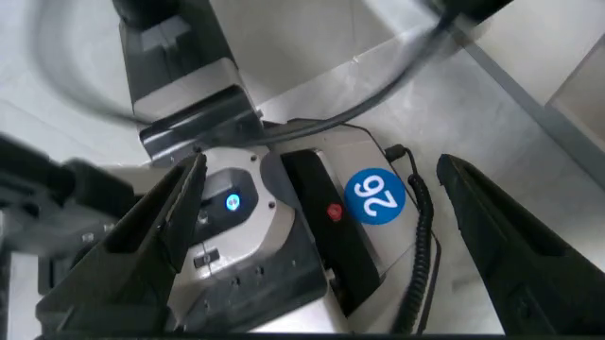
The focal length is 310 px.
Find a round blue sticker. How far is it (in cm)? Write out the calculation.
Pixel: (380, 196)
Edges: (345, 196), (406, 196)
Apparent size = 406 - 345 = 61 px
True size: about 9.6 cm
Distance = focal length * true size / apparent size = 310 * 9.6 / 61 = 48.8 cm
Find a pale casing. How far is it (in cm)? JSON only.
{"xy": [275, 219], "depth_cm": 30.8}
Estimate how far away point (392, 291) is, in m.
0.45
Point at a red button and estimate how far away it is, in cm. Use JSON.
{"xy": [333, 212], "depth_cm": 50.3}
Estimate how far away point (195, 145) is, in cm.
37.3
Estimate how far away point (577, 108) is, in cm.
54.7
